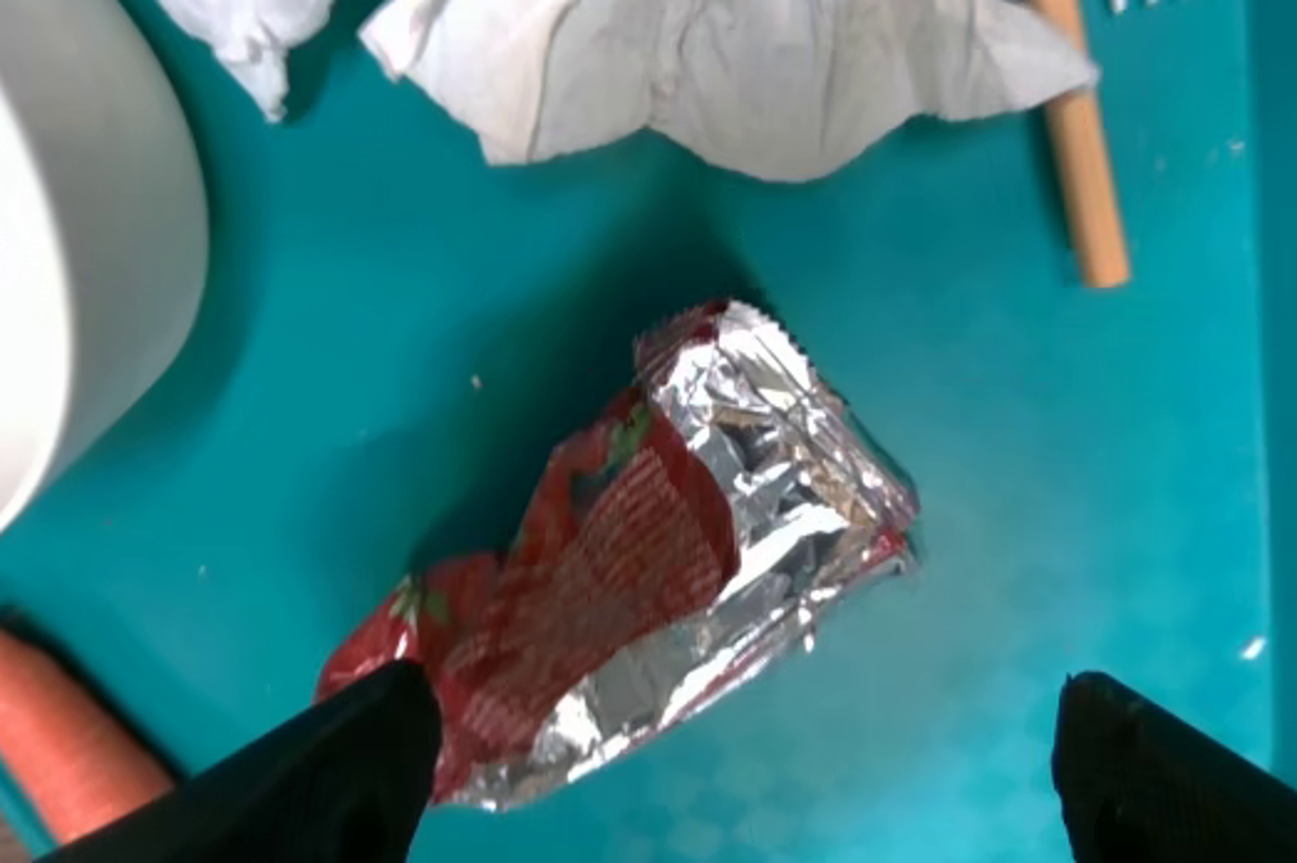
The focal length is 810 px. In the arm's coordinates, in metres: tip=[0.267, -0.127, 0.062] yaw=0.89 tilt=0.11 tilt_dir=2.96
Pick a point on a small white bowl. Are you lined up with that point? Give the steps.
Small white bowl: at (78, 169)
Spot straight below the gripper: (763, 472)
Offset right in the picture ~ -0.087 m
Offset up in the picture ~ 0.058 m
Picture right, in the arm's axes = (cos(yaw), sin(yaw)) = (cos(0.89), sin(0.89)) = (0.629, 0.777)
Picture up, in the arm's axes = (-sin(yaw), cos(yaw)) = (-0.777, 0.629)
Move = offset right * picture right + offset up * picture up = -0.087 * (0.629, 0.777) + 0.058 * (-0.777, 0.629) = (-0.100, -0.031) m
Goal = tip + move = (0.267, -0.127) + (-0.100, -0.031) = (0.167, -0.158) m
Distance to move = sqrt((-0.100)**2 + (-0.031)**2) = 0.105 m
Lined up (within 0.02 m)? 0.105 >= 0.02, so no
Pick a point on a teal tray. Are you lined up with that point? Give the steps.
Teal tray: at (1146, 432)
Spot straight below the gripper: (763, 472)
Offset right in the picture ~ 0.071 m
Offset up in the picture ~ 0.010 m
Picture right, in the arm's axes = (cos(yaw), sin(yaw)) = (cos(0.89), sin(0.89)) = (0.629, 0.777)
Picture up, in the arm's axes = (-sin(yaw), cos(yaw)) = (-0.777, 0.629)
Move = offset right * picture right + offset up * picture up = 0.071 * (0.629, 0.777) + 0.010 * (-0.777, 0.629) = (0.037, 0.061) m
Goal = tip + move = (0.267, -0.127) + (0.037, 0.061) = (0.304, -0.066) m
Distance to move = sqrt(0.037**2 + 0.061**2) = 0.071 m
Lined up (within 0.02 m)? 0.071 >= 0.02, so no
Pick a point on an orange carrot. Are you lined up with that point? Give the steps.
Orange carrot: at (83, 767)
Spot straight below the gripper: (763, 472)
Offset right in the picture ~ -0.151 m
Offset up in the picture ~ -0.072 m
Picture right, in the arm's axes = (cos(yaw), sin(yaw)) = (cos(0.89), sin(0.89)) = (0.629, 0.777)
Picture up, in the arm's axes = (-sin(yaw), cos(yaw)) = (-0.777, 0.629)
Move = offset right * picture right + offset up * picture up = -0.151 * (0.629, 0.777) + (-0.072) * (-0.777, 0.629) = (-0.039, -0.163) m
Goal = tip + move = (0.267, -0.127) + (-0.039, -0.163) = (0.228, -0.290) m
Distance to move = sqrt((-0.039)**2 + (-0.163)**2) = 0.168 m
Lined up (within 0.02 m)? 0.168 >= 0.02, so no
